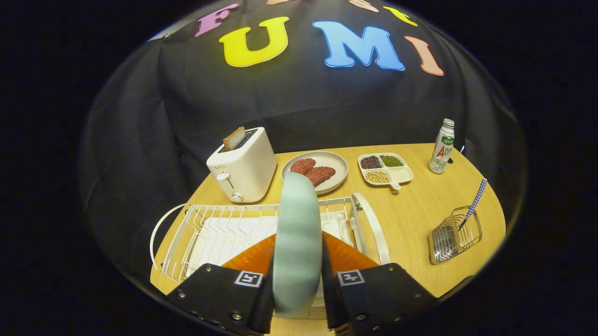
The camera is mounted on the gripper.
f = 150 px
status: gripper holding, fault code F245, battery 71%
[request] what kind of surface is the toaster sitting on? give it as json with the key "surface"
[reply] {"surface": "wooden table"}
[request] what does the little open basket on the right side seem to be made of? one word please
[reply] metal
[request] I'd like the distance from the camera to pixel [213, 204]. Give it in centimetres. Return JSON.
[reply] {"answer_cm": 43.0}
[request] What depth would a depth sensor at the camera report for the white toaster located at [243, 165]? Give it in centimetres. Return JSON.
[reply] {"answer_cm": 32.9}
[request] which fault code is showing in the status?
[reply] the fault code is F245.
[request] Give me the depth of pixel [332, 78]. Give it in centimetres. Return JSON.
[reply] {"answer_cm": 43.5}
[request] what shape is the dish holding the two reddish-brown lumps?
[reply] it's round.
